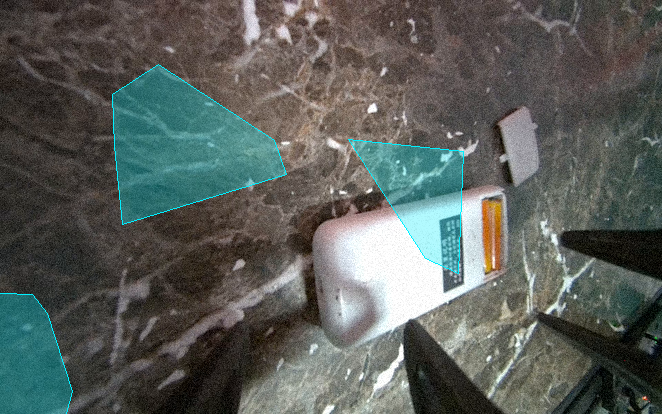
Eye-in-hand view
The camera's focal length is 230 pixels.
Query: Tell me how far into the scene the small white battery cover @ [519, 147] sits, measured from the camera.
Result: 170 mm
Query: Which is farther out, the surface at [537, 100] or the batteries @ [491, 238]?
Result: The surface at [537, 100]
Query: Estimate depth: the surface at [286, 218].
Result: 104 mm
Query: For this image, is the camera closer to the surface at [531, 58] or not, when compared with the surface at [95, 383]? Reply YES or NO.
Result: NO
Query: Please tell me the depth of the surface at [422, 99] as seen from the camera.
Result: 135 mm
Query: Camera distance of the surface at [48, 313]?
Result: 73 mm
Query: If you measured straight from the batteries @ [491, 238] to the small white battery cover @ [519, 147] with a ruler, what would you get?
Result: 77 mm
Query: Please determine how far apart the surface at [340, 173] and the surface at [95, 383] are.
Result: 116 mm
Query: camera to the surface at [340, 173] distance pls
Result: 114 mm
